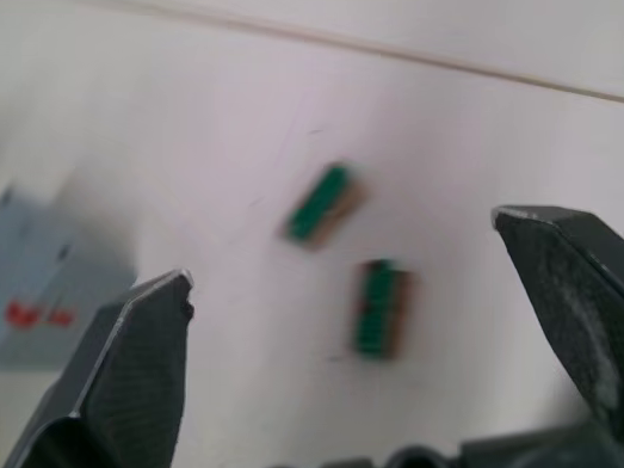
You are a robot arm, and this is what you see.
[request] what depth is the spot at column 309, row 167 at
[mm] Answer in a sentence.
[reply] The distance from the camera to the spot at column 309, row 167 is 247 mm.
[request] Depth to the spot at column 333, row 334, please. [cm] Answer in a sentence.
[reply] Relative to the camera, the spot at column 333, row 334 sits at a depth of 21.5 cm.
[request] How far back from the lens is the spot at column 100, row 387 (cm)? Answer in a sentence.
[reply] The z-distance from the camera to the spot at column 100, row 387 is 6.6 cm.
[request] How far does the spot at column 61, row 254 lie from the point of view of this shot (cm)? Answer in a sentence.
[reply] The spot at column 61, row 254 appears at a camera distance of 20.5 cm.
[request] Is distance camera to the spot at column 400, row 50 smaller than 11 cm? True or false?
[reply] False.
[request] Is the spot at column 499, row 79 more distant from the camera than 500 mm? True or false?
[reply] False.
